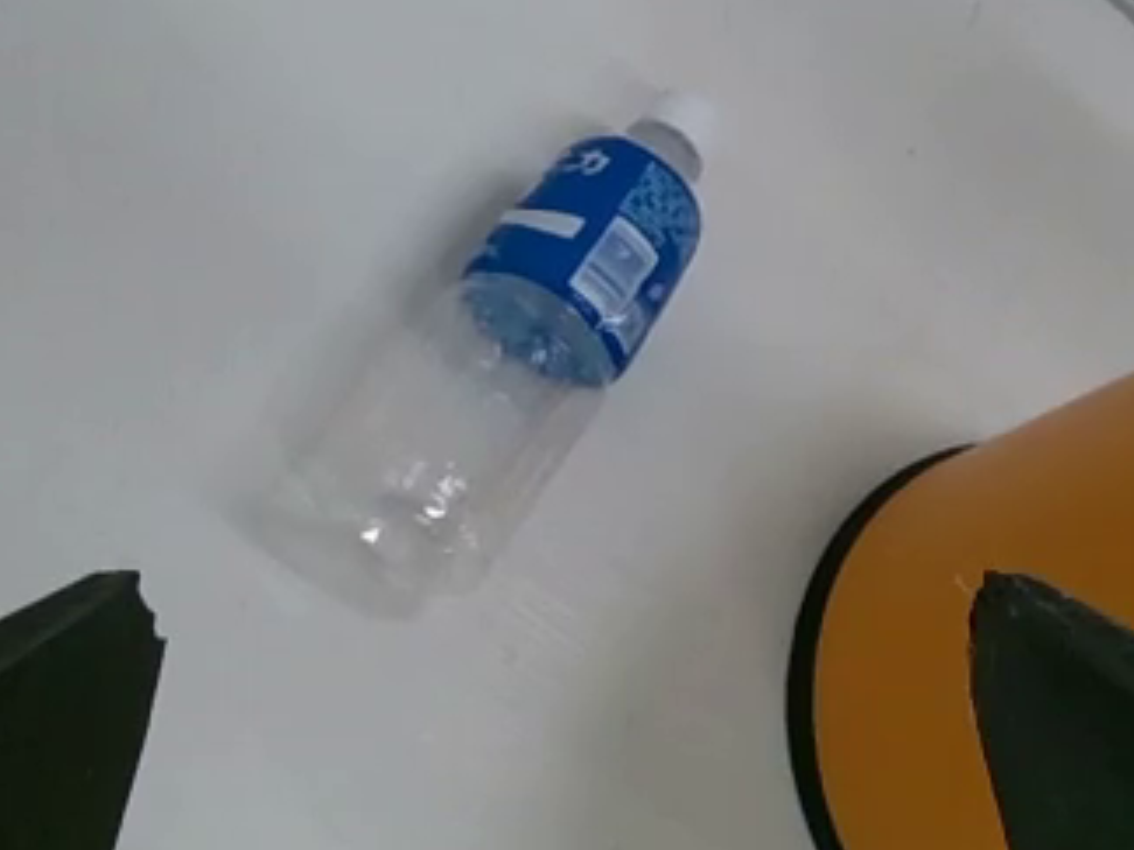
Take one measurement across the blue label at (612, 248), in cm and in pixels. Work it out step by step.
Actual size ≈ 5.9 cm
Opposite edges: (532, 192), (672, 290)
Apparent size = √((672 - 532)² + (290 - 192)²) = 171 px
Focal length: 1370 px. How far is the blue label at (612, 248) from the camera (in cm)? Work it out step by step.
Distance = focal length · actual size / apparent size = 1370 · 5.9 / 171 = 47.3 cm
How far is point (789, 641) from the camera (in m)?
0.508
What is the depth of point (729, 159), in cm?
55.9
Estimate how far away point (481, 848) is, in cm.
44.9
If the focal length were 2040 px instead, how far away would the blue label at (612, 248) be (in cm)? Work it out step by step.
Distance = focal length · actual size / apparent size = 2040 · 5.9 / 171 = 70.4 cm
